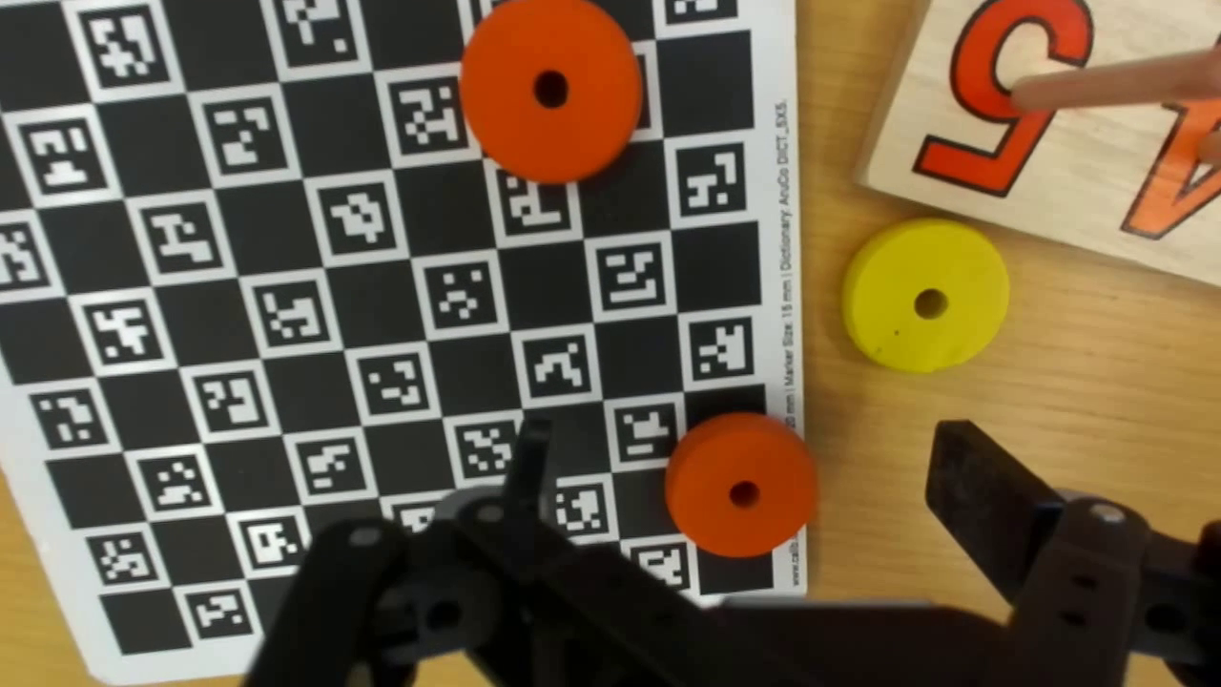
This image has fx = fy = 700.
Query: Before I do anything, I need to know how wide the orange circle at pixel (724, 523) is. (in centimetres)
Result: approx. 3.7 centimetres
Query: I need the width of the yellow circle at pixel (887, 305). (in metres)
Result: approx. 0.038 metres
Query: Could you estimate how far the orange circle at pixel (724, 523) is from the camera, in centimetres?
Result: approx. 17.2 centimetres
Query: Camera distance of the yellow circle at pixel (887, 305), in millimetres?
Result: approx. 162 millimetres
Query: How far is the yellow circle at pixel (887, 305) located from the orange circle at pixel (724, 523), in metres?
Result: approx. 0.065 metres
